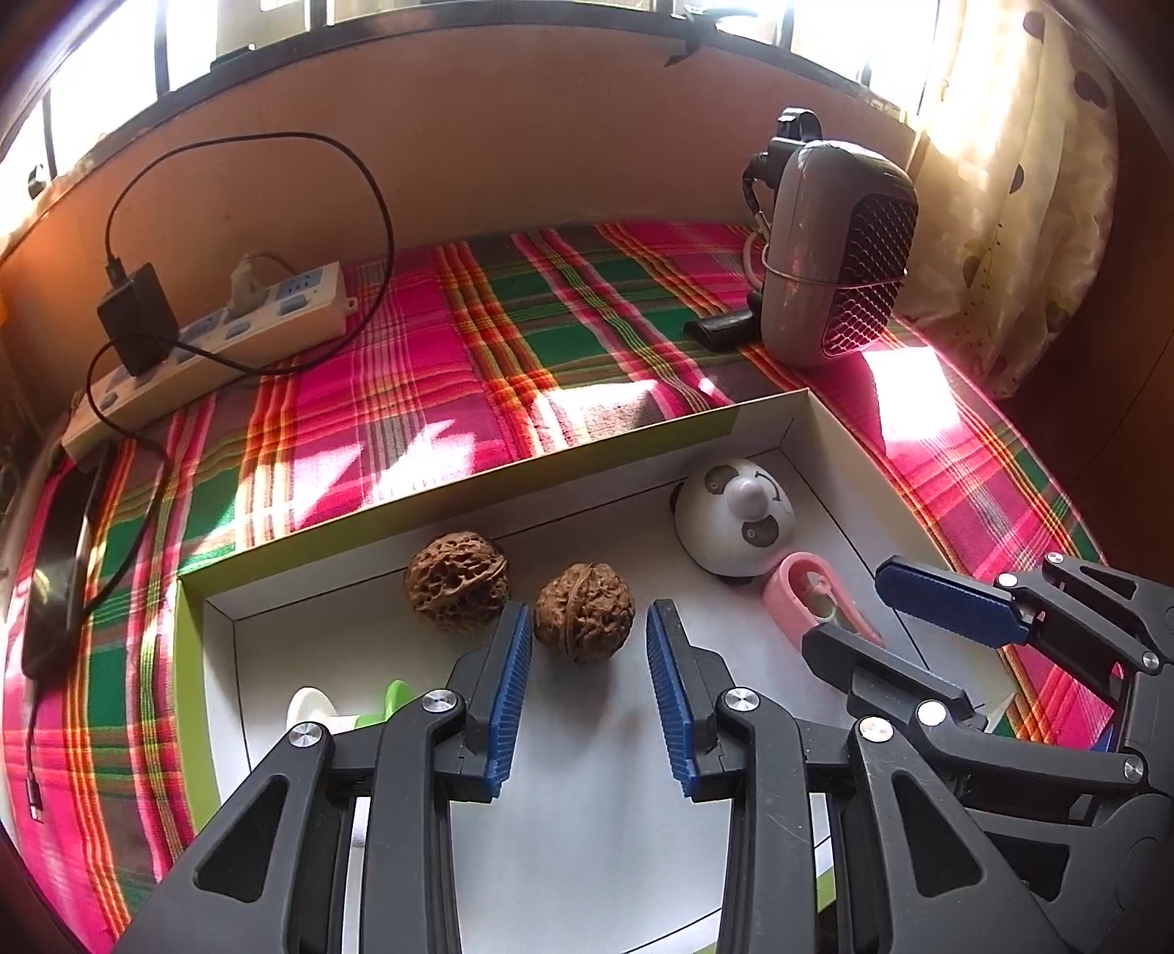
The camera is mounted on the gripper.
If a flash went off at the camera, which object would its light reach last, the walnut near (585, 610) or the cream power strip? The cream power strip
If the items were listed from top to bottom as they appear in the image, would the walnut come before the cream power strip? No
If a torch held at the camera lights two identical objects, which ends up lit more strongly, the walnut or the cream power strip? The walnut
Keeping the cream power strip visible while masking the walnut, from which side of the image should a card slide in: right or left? Right
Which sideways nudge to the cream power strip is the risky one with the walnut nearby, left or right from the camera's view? Right
